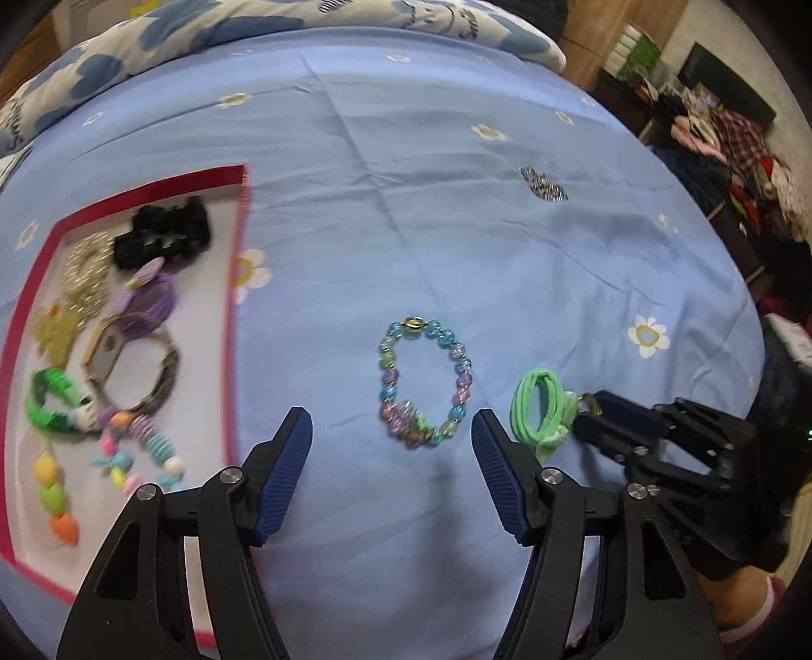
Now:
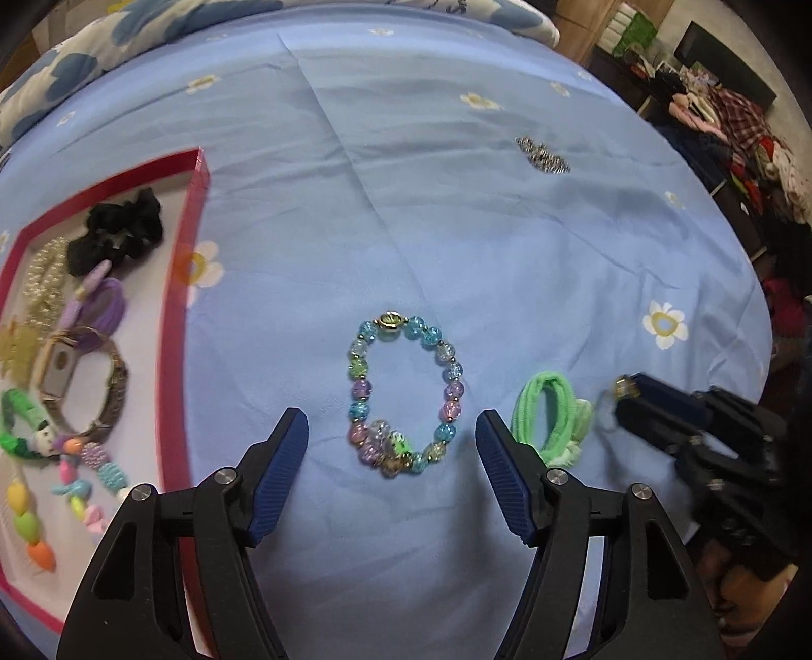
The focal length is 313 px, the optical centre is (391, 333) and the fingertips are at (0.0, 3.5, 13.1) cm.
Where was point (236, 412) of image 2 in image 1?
[283, 393]
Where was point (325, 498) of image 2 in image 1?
[358, 465]
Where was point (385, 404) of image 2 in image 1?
[410, 388]
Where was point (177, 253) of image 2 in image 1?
[233, 257]
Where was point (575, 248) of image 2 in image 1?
[568, 269]
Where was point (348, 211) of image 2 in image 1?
[376, 231]
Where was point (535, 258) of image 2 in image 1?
[533, 276]
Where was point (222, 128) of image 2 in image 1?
[259, 146]
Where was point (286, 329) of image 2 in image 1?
[327, 326]
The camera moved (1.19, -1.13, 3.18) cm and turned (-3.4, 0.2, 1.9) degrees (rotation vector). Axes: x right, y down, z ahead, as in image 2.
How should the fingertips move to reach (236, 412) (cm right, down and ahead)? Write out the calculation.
In image 1: (283, 393)
Lens distortion: too large to triangulate
Estimated depth ≈ 11.9 cm
Right of the camera ≈ -6.6 cm
Down from the camera ≈ 3.4 cm
From the fingertips = (right, down, depth) - fingertips = (-6.6, 3.4, 11.9) - (0.0, 3.5, 13.1) = (-6.6, -0.1, -1.2) cm
Between the fingers? no
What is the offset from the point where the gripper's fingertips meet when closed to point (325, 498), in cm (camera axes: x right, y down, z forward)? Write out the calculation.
In image 1: (358, 465)
Lens distortion: too large to triangulate
Estimated depth ≈ 11.1 cm
Right of the camera ≈ -2.6 cm
Down from the camera ≈ 6.6 cm
From the fingertips = (right, down, depth) - fingertips = (-2.6, 6.6, 11.1) - (0.0, 3.5, 13.1) = (-2.6, 3.1, -2.0) cm
Between the fingers? no
